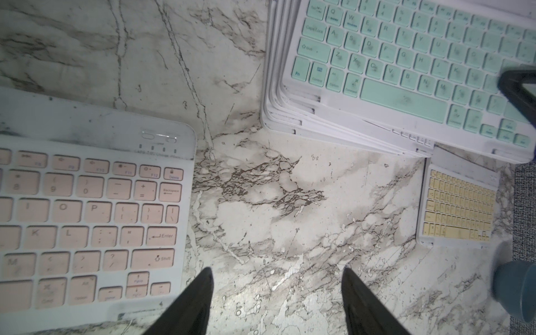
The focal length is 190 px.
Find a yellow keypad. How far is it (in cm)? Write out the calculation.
Location: (458, 213)
Edge pixels: (455, 238), (463, 180)
Span in the image = sqrt((463 - 455)^2 + (238 - 180)^2) = 59 px
Physical span: about 10.1 cm
Depth = focal length * physical span / span in the image = 190 * 10.1 / 59 = 32.5 cm
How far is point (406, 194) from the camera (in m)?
0.28
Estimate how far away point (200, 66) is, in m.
0.16
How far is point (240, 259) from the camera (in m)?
0.18
